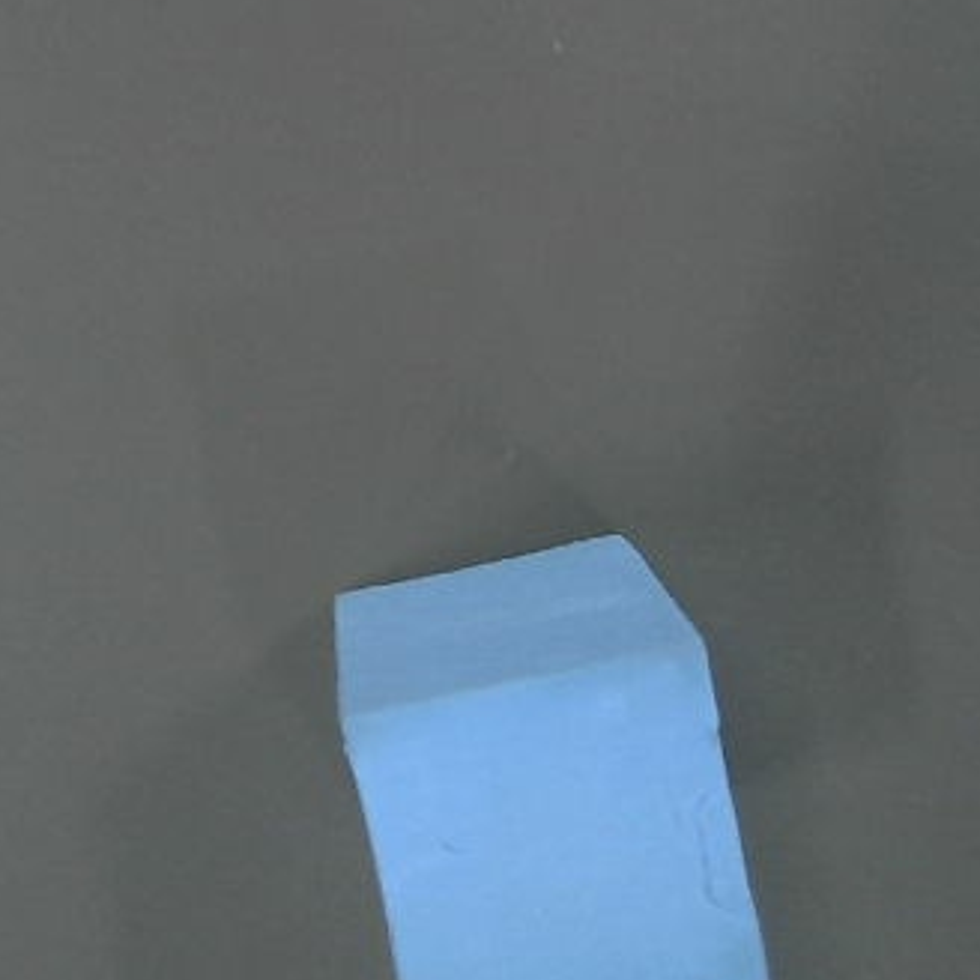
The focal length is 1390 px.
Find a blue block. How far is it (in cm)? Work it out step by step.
Position in the image: (527, 706)
Edge pixels: (369, 826), (720, 756)
Apparent size = sqrt((720 - 369)^2 + (826 - 756)^2) = 358 px
Actual size: about 5.3 cm
Distance from the camera = focal length * actual size / apparent size = 1390 * 5.3 / 358 = 20.6 cm
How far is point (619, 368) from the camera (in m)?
0.260
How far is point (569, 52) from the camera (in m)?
0.252
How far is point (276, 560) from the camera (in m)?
0.264
